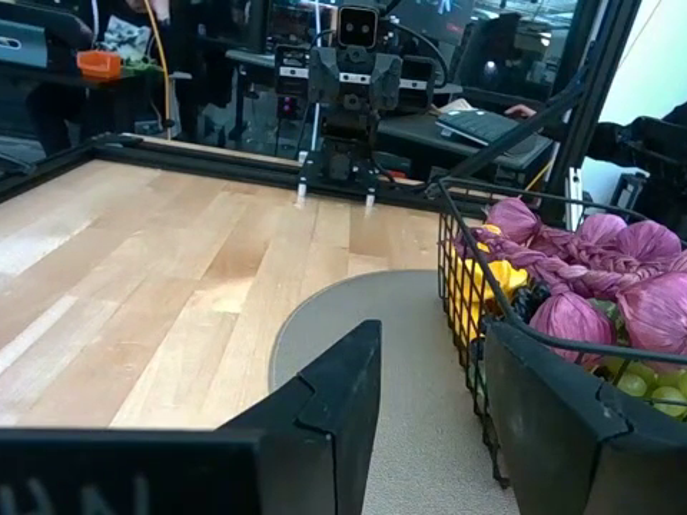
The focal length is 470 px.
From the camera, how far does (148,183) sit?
65.9cm

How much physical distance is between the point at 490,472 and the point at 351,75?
41.5 centimetres

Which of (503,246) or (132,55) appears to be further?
(132,55)

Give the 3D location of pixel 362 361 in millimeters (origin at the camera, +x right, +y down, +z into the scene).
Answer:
(4, 18, 81)

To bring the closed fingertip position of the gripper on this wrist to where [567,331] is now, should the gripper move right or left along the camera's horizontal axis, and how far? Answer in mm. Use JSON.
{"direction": "right", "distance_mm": 107}

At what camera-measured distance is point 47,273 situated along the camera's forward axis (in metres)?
0.432

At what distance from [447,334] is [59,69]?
1.668m

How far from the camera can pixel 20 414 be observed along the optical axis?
0.294m

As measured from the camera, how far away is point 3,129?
7.509 ft

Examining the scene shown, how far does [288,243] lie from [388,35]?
0.874 feet

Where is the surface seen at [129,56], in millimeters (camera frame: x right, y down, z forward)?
(-862, -817, 1985)

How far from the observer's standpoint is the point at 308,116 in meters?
0.597

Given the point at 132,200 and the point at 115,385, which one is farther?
the point at 132,200

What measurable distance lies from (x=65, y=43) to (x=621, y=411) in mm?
1865

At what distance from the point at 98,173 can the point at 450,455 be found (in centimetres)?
60.0

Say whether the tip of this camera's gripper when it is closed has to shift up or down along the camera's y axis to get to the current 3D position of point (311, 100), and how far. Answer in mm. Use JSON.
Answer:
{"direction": "up", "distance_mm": 199}

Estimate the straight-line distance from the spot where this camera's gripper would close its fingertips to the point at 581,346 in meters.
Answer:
0.143

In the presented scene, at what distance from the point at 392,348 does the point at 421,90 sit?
1.029 feet

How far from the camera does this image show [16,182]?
1.861 ft

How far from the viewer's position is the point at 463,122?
3.091 ft

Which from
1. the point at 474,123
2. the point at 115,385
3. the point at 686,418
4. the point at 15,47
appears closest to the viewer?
the point at 686,418

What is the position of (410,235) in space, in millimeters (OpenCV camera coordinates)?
(93, -30, 633)

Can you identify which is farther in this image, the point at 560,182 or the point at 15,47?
the point at 15,47

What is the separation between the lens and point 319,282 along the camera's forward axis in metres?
0.483

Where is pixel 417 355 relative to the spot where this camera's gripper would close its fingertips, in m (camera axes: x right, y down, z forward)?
(0.041, 0.063, 0.282)

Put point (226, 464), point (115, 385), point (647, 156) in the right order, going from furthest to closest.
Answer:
1. point (647, 156)
2. point (115, 385)
3. point (226, 464)

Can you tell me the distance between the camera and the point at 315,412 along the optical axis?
6.4 cm
